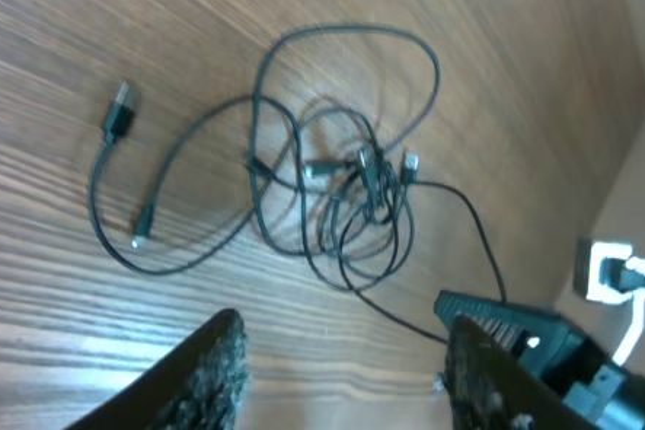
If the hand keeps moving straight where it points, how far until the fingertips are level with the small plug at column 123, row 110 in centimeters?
18.5 centimetres
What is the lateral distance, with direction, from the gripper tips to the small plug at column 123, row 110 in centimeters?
left by 13.1 centimetres
